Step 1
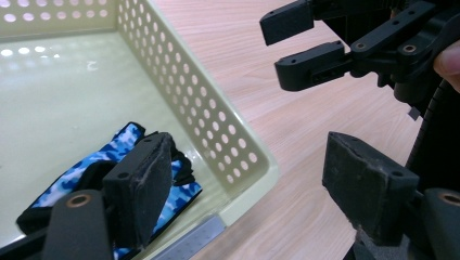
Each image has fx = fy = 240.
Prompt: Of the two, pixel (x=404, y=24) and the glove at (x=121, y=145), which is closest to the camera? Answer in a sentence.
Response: Of pixel (x=404, y=24) and the glove at (x=121, y=145), the lower depth value goes to pixel (x=404, y=24).

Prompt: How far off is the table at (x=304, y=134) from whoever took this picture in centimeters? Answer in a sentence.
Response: The estimated depth of the table at (x=304, y=134) from the camera is 34.0 cm.

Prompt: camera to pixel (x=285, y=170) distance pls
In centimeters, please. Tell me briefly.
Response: Looking through the camera, pixel (x=285, y=170) is about 29.2 cm away.

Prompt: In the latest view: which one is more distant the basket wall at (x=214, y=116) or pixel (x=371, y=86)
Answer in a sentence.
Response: Between pixel (x=371, y=86) and the basket wall at (x=214, y=116), the one that lies farther from the camera is pixel (x=371, y=86).

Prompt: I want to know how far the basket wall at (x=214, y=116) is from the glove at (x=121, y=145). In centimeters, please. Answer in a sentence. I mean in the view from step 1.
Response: The distance of the basket wall at (x=214, y=116) from the glove at (x=121, y=145) is about 8.7 cm.

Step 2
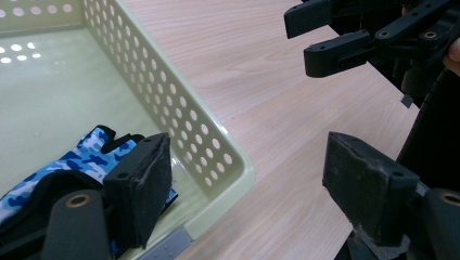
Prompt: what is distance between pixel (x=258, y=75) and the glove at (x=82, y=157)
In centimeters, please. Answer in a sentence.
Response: The distance from pixel (x=258, y=75) to the glove at (x=82, y=157) is 26.0 cm.

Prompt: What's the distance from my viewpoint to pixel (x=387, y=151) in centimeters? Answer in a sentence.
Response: Relative to the camera, pixel (x=387, y=151) sits at a depth of 37.4 cm.

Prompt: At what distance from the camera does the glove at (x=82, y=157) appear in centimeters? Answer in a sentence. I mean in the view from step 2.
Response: The camera sees the glove at (x=82, y=157) at a depth of 18.5 cm.

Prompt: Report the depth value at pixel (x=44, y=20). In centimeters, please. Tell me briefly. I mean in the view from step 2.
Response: The camera depth at pixel (x=44, y=20) is 25.9 cm.

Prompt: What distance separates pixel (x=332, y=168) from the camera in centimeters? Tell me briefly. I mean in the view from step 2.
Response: The camera depth at pixel (x=332, y=168) is 9.1 cm.

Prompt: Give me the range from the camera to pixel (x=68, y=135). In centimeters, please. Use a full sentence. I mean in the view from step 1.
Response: The distance between the camera and pixel (x=68, y=135) comes out to 21.5 cm.

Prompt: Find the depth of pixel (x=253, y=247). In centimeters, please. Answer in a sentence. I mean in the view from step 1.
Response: From where the picture was taken, pixel (x=253, y=247) is about 22.7 cm away.

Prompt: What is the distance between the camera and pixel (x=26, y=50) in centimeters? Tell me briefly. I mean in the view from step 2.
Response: The camera sees pixel (x=26, y=50) at a depth of 24.2 cm.

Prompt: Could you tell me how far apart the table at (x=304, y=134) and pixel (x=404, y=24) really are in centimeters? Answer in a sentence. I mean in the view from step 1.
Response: The straight-line distance between the table at (x=304, y=134) and pixel (x=404, y=24) is 22.4 cm.

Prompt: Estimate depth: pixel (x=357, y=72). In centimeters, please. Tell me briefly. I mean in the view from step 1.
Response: The camera is separated from pixel (x=357, y=72) by 14.2 cm.

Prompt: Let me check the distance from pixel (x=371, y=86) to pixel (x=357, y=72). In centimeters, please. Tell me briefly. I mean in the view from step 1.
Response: Pixel (x=371, y=86) and pixel (x=357, y=72) are 42.3 cm apart.

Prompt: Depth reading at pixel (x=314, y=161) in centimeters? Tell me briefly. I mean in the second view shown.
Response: Along the camera's viewing axis, pixel (x=314, y=161) is 30.6 cm out.

